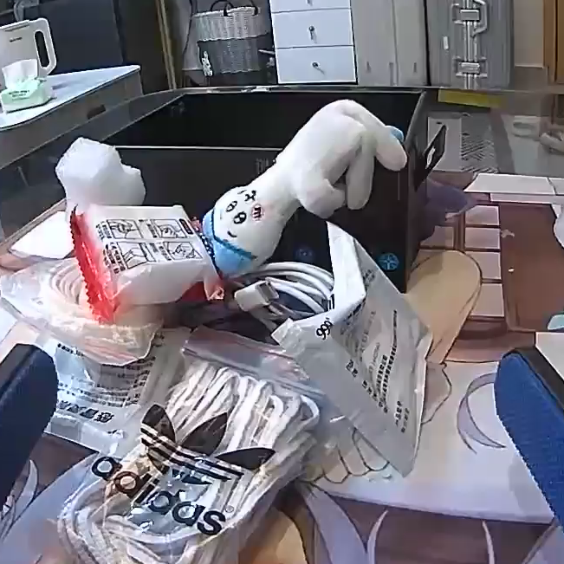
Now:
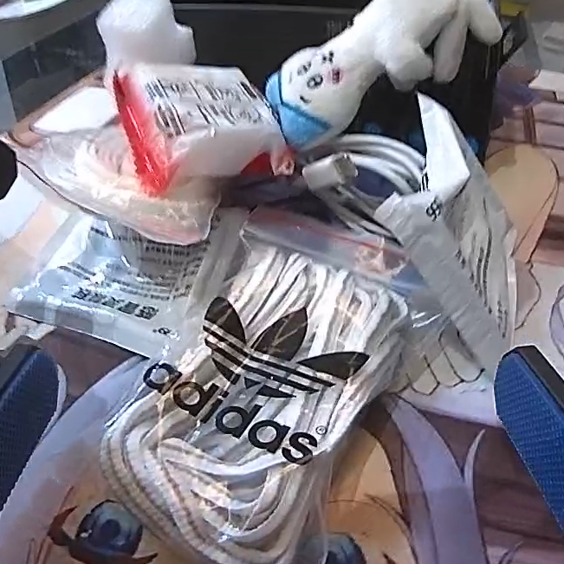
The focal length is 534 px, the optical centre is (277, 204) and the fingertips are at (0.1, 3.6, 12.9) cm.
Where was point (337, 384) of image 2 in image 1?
[247, 474]
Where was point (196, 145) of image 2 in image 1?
[137, 279]
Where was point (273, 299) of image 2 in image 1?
[201, 406]
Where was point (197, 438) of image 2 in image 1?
[133, 515]
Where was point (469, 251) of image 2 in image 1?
[368, 361]
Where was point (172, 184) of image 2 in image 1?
[118, 312]
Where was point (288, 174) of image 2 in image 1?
[220, 299]
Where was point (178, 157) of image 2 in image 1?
[122, 290]
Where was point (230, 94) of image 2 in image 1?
[169, 231]
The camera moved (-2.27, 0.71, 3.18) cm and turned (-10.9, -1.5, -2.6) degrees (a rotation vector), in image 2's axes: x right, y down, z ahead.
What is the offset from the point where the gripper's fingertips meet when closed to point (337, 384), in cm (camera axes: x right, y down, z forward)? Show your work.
Same point in image 1: (247, 474)
Lens distortion: too large to triangulate
Depth: about 12.3 cm
Right of the camera: about 1.4 cm
Down from the camera: about 4.3 cm
Offset = (right, down, depth) - fingertips = (1.4, 4.3, 12.3) - (0.1, 3.6, 12.9) = (1.3, 0.7, -0.6) cm
If I closed now, would that point be between the fingertips? yes
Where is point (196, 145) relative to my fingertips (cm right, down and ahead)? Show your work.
Same point in image 1: (137, 279)
Lens distortion: too large to triangulate
Depth: about 16.8 cm
Right of the camera = (x - centre x) * depth / focal length = (196 - 277) * 16.8 / 534 = -2.5 cm
Down from the camera = (y - centre y) * depth / focal length = (145 - 204) * 16.8 / 534 = -1.9 cm
Offset = (right, down, depth) - fingertips = (-2.5, -1.9, 16.8) - (0.1, 3.6, 12.9) = (-2.6, -5.5, 3.9) cm
If I closed now, would that point be between the fingertips? no
